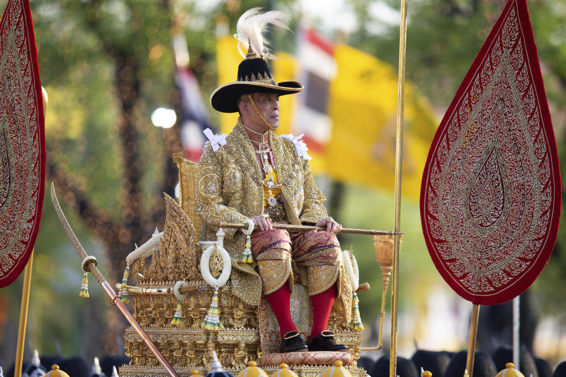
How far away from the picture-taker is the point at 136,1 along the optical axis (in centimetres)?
3669

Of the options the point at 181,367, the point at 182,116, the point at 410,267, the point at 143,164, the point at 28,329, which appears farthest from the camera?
the point at 410,267

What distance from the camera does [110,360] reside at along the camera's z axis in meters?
20.3

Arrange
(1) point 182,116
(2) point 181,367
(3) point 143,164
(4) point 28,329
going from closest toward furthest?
(2) point 181,367 < (1) point 182,116 < (3) point 143,164 < (4) point 28,329

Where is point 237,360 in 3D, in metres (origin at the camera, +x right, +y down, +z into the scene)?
(-0.36, 1.35, 13.21)

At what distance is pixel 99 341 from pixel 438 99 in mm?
14750

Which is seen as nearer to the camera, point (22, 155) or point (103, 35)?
point (22, 155)

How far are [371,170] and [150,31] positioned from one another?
5573 mm

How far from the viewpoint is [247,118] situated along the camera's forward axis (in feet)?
48.3

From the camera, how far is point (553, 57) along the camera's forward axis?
32750 millimetres

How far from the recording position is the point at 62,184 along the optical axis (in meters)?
34.1

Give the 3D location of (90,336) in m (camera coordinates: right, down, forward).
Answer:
(-5.84, 4.48, 51.09)

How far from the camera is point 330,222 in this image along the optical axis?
46.0 feet

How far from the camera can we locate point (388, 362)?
18.4 m

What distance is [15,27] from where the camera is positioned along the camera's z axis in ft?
46.9

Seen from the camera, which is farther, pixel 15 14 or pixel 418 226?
pixel 418 226

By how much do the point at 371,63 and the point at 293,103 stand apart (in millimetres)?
3548

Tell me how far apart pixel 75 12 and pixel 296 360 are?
25.2m

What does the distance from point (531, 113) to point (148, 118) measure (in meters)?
29.0

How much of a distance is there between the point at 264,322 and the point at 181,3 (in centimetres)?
2697

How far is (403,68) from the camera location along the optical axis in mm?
13953

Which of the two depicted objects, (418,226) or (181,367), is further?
(418,226)

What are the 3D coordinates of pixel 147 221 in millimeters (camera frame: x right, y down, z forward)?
(-2852, 699, 35344)
